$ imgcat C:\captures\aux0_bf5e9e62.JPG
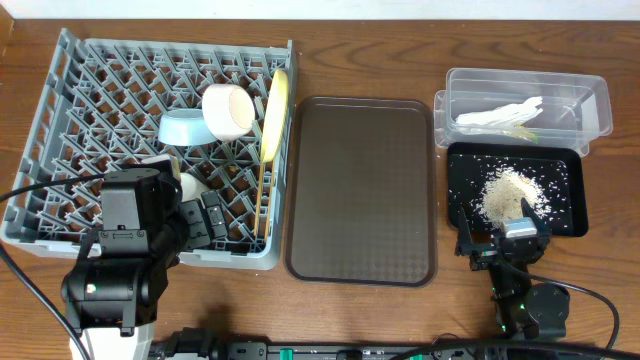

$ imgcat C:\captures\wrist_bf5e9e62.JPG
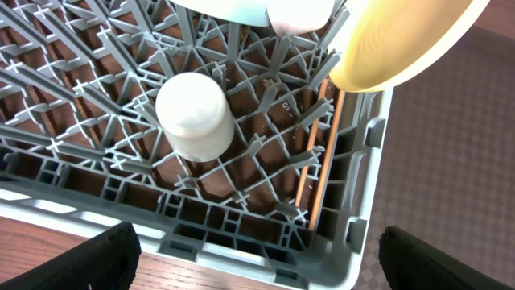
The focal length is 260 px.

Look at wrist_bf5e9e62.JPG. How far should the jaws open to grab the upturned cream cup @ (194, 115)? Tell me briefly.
About 0.056m.
